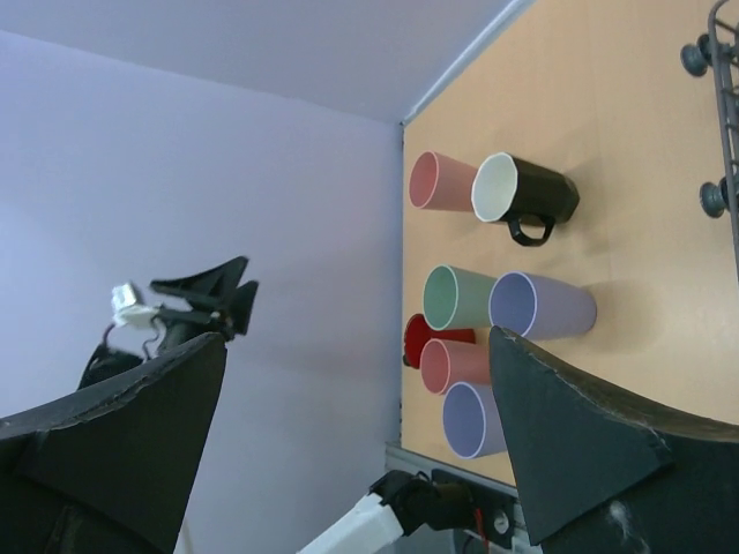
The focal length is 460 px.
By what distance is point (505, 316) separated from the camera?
1.754 ft

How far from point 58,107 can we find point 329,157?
1.654 feet

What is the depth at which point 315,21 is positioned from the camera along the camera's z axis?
0.778 meters

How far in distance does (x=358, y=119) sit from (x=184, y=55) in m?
0.377

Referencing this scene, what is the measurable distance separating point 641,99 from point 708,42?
0.150 metres

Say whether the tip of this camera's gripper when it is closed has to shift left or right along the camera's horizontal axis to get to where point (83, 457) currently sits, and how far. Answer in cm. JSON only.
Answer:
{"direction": "left", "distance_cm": 4.6}

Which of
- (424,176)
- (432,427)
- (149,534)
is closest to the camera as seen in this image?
(149,534)

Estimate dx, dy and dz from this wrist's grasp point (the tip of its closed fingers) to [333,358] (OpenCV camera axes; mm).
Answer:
(-74, 139, 779)

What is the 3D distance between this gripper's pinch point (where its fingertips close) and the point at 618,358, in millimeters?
448

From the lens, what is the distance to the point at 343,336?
3.093ft

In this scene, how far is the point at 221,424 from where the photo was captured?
2.710 ft

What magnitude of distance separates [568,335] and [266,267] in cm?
58.3

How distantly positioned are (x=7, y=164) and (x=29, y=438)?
2.989ft

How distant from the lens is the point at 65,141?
2.606ft

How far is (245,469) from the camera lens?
83.2cm

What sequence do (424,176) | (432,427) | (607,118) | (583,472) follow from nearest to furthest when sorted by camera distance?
(583,472), (607,118), (424,176), (432,427)

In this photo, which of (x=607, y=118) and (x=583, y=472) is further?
(x=607, y=118)

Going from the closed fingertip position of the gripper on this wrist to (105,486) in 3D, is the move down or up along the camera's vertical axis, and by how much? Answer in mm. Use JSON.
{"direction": "down", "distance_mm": 20}

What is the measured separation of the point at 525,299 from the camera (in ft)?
1.781

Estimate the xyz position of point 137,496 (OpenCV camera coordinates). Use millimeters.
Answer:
(-50, 46, 96)

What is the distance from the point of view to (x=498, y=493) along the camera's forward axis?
64.0 cm

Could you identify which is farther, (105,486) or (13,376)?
(13,376)

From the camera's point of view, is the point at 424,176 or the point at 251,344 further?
the point at 251,344

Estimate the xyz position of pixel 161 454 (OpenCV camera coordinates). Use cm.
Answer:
(-5.0, 4.1, 10.6)

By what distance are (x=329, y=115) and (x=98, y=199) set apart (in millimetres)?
494

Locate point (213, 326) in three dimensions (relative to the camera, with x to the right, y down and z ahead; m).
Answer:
(-0.199, 0.057, 0.571)

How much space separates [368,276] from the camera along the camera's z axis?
98.5cm
